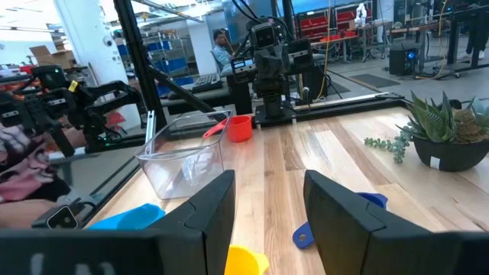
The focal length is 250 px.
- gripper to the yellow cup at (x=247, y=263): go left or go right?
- Should be left.
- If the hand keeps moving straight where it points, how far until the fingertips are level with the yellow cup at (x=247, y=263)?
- 98 mm forward.
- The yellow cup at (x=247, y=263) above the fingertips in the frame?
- No.
